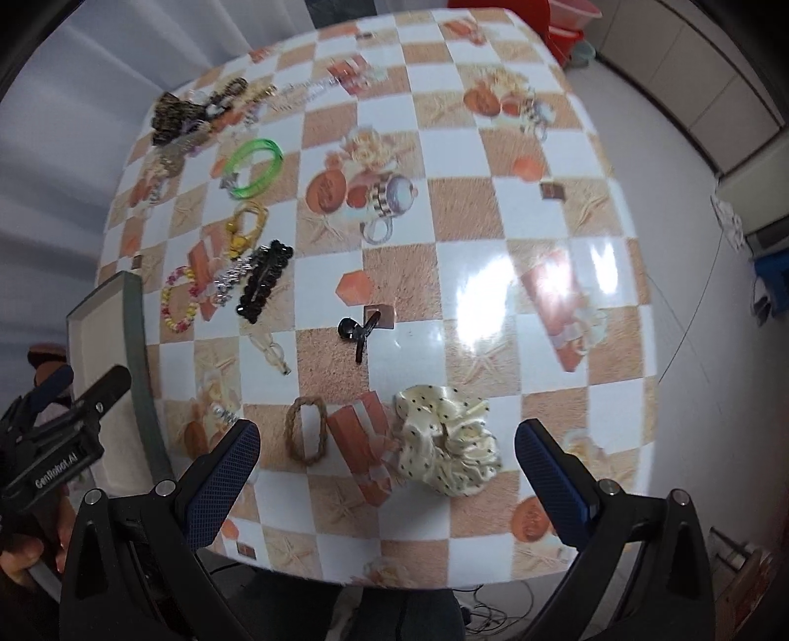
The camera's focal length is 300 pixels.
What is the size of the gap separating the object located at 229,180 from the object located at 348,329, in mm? 176
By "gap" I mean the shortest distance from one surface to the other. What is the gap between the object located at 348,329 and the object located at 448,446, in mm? 45
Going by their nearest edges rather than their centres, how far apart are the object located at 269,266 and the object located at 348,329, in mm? 74
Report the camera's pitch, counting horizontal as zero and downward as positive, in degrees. 80
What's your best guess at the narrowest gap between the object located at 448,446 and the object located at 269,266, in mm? 148
